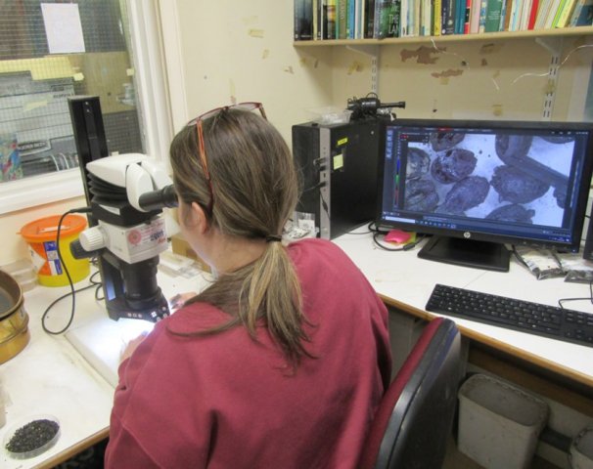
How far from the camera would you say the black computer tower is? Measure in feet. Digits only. 7.1
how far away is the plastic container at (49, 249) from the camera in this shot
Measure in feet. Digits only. 6.4
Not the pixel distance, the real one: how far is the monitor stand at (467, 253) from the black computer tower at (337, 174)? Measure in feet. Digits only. 1.5
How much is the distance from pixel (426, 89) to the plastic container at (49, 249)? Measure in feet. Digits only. 4.5
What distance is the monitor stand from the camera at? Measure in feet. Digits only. 6.7
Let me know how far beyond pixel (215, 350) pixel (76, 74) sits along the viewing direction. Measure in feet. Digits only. 2.9
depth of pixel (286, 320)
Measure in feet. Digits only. 4.1
